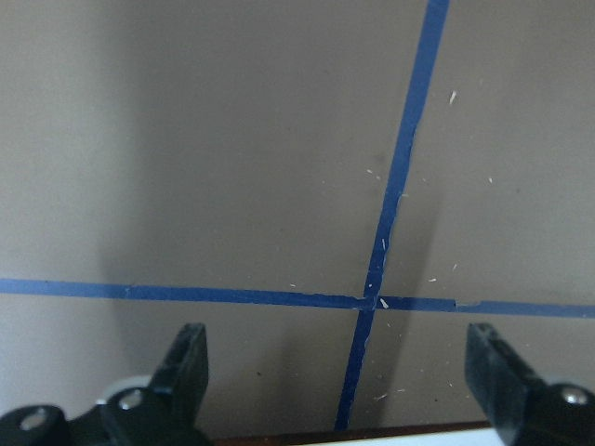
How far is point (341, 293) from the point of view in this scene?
0.855 ft

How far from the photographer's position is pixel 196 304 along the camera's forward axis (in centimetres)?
25.7

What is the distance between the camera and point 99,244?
236 mm

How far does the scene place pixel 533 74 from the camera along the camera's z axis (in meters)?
0.21

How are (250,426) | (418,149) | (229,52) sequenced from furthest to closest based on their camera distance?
1. (250,426)
2. (418,149)
3. (229,52)

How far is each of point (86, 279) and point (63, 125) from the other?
87mm

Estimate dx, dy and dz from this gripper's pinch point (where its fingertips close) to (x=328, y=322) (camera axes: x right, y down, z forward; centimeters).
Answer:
(0.3, 2.4, 11.0)

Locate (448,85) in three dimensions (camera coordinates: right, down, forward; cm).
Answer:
(7.0, -6.7, 21.1)

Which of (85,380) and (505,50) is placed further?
(85,380)

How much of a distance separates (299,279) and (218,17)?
143 mm

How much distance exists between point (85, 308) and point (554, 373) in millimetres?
311

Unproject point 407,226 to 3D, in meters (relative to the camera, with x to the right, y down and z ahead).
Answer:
(0.057, 0.002, 0.244)

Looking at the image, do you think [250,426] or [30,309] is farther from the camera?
[250,426]

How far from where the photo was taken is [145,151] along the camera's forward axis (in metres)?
0.21

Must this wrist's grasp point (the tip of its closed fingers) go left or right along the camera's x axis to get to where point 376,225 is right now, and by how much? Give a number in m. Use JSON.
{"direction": "right", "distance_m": 0.029}

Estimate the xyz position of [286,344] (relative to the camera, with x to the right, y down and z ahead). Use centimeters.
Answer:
(-1.2, 7.7, 27.4)

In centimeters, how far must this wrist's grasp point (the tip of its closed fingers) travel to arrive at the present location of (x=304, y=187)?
9.1

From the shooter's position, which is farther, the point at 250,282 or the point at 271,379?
the point at 271,379

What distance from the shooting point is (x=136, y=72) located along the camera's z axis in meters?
0.20

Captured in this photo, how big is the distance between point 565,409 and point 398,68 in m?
0.16

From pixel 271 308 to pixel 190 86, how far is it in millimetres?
134

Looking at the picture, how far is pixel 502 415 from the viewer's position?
0.12 m

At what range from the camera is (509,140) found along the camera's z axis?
22.6 centimetres

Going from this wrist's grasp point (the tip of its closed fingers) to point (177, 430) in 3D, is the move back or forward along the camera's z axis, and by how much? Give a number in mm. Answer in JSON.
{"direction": "back", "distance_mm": 79}

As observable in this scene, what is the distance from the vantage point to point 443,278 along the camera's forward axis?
0.26 m

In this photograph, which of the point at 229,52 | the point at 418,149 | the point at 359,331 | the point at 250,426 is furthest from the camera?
the point at 250,426

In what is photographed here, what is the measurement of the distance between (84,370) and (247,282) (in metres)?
0.12
